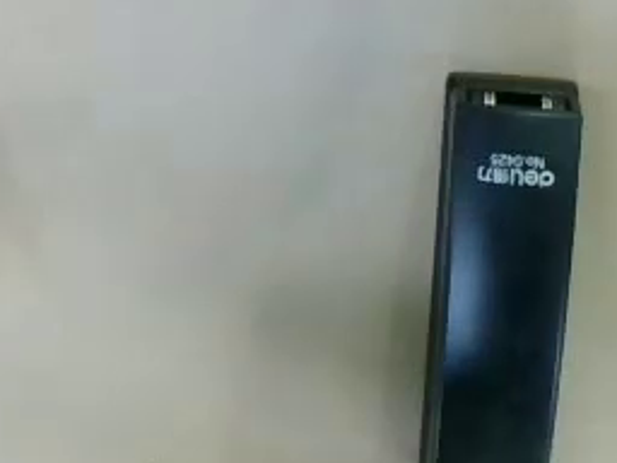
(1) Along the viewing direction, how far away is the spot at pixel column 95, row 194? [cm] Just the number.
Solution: 23.8
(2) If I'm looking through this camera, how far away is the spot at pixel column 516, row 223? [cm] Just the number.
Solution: 18.1
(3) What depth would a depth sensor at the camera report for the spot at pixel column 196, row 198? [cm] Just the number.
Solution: 23.4
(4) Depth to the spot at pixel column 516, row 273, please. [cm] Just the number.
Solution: 18.2
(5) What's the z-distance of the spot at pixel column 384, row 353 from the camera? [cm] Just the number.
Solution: 24.1
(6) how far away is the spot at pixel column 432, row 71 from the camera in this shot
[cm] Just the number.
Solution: 21.3
